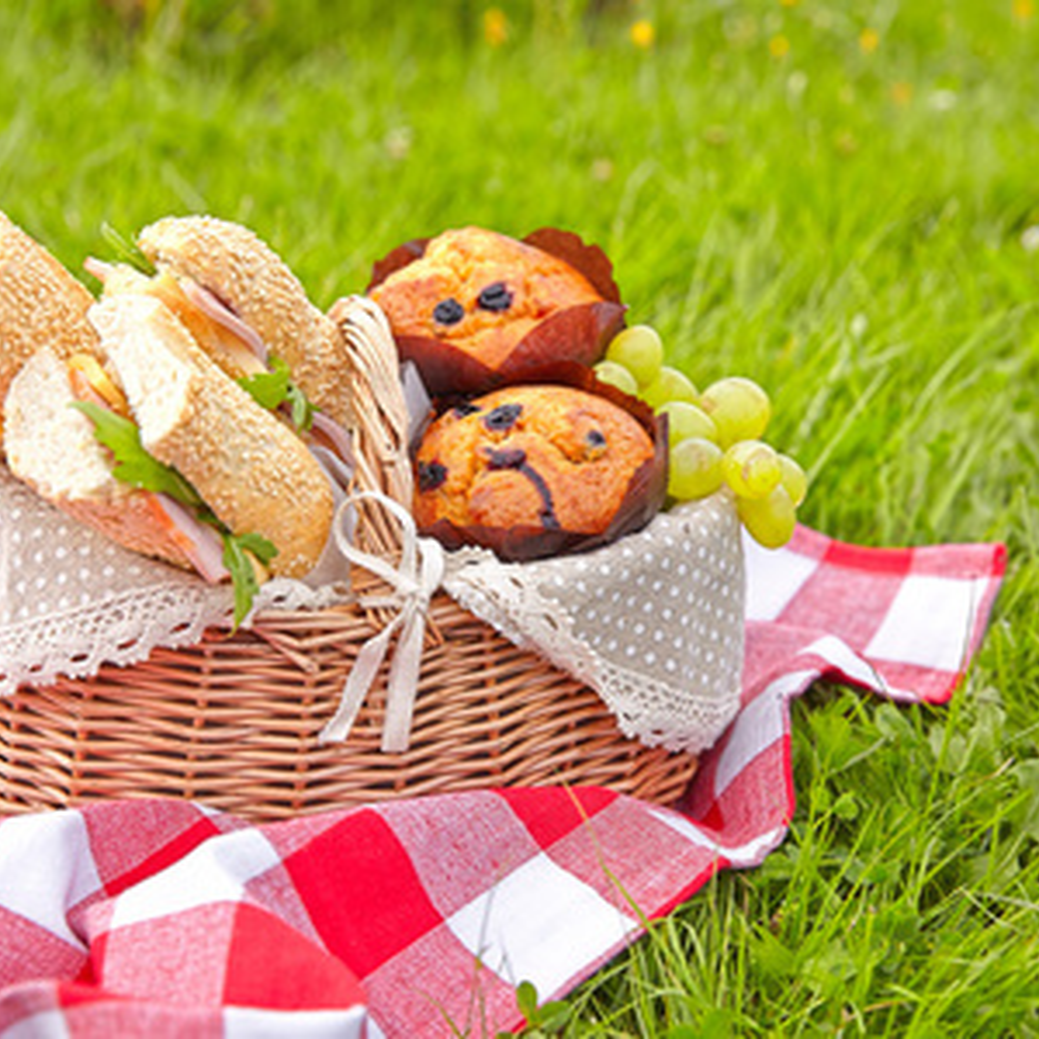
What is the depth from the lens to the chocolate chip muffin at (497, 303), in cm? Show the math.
Edge pixels: (370, 298), (611, 273)
Physical size parallel to the image plane ≈ 8.0 cm
Apparent size = √((611 − 370)² + (298 − 273)²) = 242 px
Focal length ≈ 3320 px
Distance from the camera = focal length × physical size ÷ apparent size = 3320 × 8.0 ÷ 242 = 109.8 cm
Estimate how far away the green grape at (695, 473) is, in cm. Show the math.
Edge pixels: (694, 437), (694, 501)
Physical size parallel to the image plane ≈ 2.1 cm
Apparent size = 501 − 437 = 64 px
Distance from the camera = focal length × physical size ÷ apparent size = 3320 × 2.1 ÷ 64 = 108.9 cm
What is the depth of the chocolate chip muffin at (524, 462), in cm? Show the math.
Edge pixels: (413, 468), (666, 468)
Physical size parallel to the image plane ≈ 8.1 cm
Apparent size = 666 − 413 = 253 px
Distance from the camera = focal length × physical size ÷ apparent size = 3320 × 8.1 ÷ 253 = 106.3 cm
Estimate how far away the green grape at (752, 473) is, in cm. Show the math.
Edge pixels: (723, 467), (782, 467)
Physical size parallel to the image plane ≈ 1.9 cm
Apparent size = 782 − 723 = 59 px
Distance from the camera = focal length × physical size ÷ apparent size = 3320 × 1.9 ÷ 59 = 106.9 cm
